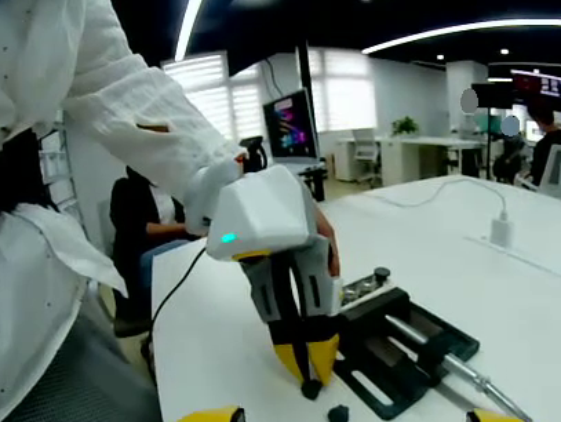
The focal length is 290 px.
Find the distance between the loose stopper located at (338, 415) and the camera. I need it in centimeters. 19.0 cm
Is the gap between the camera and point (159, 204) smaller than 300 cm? yes
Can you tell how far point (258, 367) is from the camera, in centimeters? 27.8 cm
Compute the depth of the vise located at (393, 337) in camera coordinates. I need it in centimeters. 25.1 cm
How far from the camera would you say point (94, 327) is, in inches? 10.7 in
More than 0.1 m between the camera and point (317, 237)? yes
